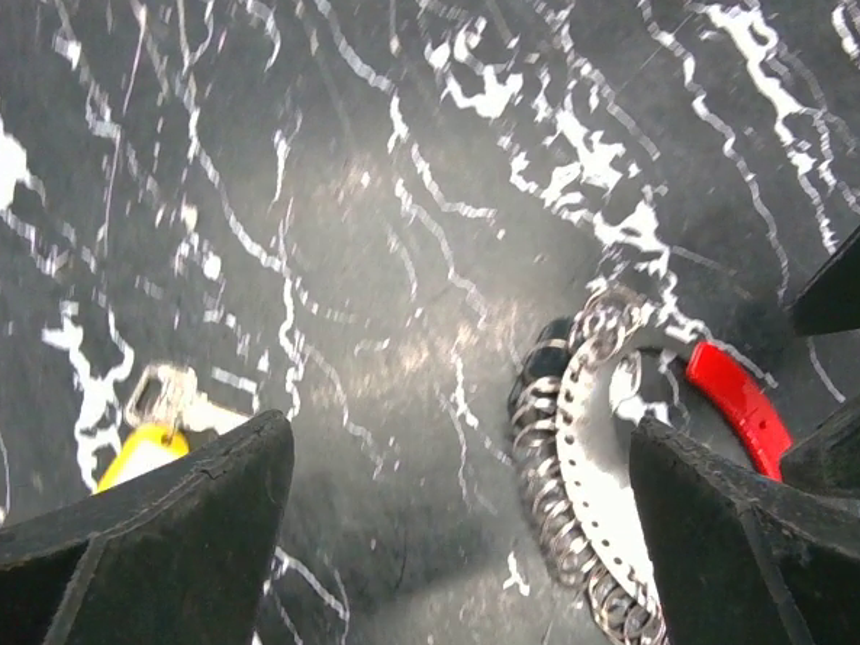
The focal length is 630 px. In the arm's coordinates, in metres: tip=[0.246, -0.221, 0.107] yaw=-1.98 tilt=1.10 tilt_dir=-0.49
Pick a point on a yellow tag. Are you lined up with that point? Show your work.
Yellow tag: pixel (157, 445)
Spot straight below the gripper: (424, 451)
Error right in the picture ≈ -0.094 m
Error up in the picture ≈ 0.000 m
Picture right, in the arm's axes = (cos(yaw), sin(yaw)) = (cos(-1.98), sin(-1.98)) = (-0.398, -0.917)
Picture up, in the arm's axes = (-sin(yaw), cos(yaw)) = (0.917, -0.398)
Move = error right × picture right + error up × picture up = -0.094 × (-0.398, -0.917) + 0.000 × (0.917, -0.398) = (0.037, 0.086) m
Target = tip + move = (0.246, -0.221) + (0.037, 0.086) = (0.283, -0.135) m
Length of the move = √(0.037² + 0.086²) = 0.094 m
Lined up (within 0.02 m)? 0.094 ≥ 0.02, so no
